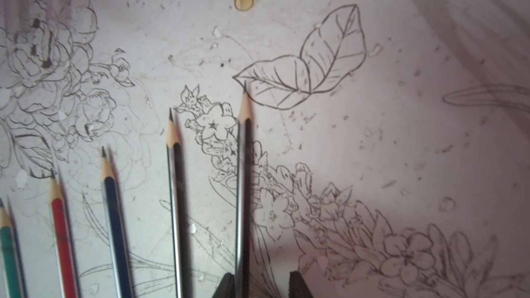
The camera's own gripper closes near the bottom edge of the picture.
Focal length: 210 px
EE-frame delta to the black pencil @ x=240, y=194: Left 1.1 cm, up 2.9 cm, forward 2.7 cm.
